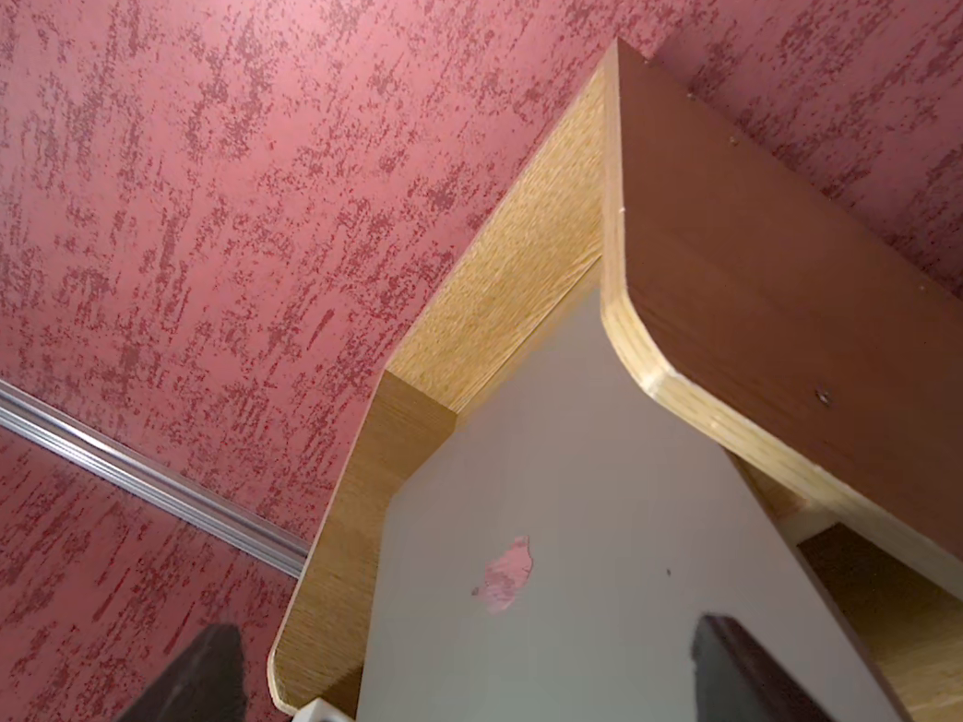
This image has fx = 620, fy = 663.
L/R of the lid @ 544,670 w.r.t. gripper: right
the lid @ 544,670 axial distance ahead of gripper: 0.078 m
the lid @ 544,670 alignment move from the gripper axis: right by 0.028 m / down by 0.115 m
